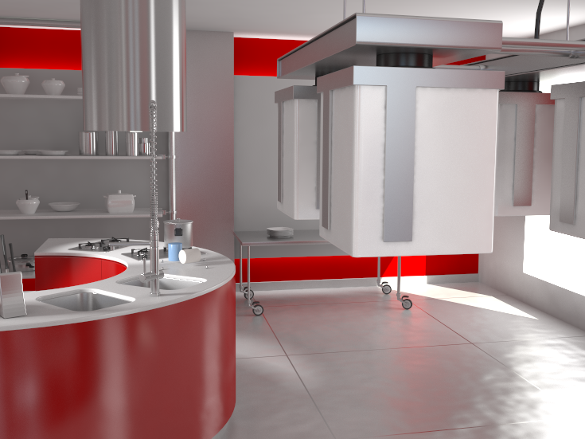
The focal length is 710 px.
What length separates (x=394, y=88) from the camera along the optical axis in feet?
1.46

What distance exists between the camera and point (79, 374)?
3021 mm

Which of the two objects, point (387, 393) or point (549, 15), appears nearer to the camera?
point (387, 393)

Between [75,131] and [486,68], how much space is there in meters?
6.39

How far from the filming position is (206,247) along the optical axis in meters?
6.94

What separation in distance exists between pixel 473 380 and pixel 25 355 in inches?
118

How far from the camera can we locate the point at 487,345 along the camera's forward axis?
218 inches

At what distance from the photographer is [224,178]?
6.89 metres

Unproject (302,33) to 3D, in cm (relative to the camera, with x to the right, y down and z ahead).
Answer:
(9, -179, 677)

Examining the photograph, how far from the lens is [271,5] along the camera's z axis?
5307mm

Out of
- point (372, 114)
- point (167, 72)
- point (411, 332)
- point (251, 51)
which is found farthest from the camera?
point (251, 51)

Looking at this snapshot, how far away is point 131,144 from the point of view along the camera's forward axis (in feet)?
20.5

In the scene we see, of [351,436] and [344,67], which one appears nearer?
[344,67]

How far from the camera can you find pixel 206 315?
3541 millimetres

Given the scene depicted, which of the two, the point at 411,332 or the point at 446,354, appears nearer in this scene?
the point at 446,354

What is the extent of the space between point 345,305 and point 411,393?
234cm

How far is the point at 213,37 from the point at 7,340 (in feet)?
14.5

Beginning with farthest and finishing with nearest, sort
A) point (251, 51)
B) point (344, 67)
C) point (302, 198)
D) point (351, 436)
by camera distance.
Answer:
point (251, 51), point (351, 436), point (302, 198), point (344, 67)

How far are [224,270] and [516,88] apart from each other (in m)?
3.37

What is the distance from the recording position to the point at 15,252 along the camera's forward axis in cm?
669

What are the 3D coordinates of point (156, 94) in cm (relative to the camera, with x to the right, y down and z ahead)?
(-82, -76, 433)

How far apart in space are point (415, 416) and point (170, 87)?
248cm

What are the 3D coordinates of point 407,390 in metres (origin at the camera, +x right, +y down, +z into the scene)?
(0.75, 1.11, 4.58)
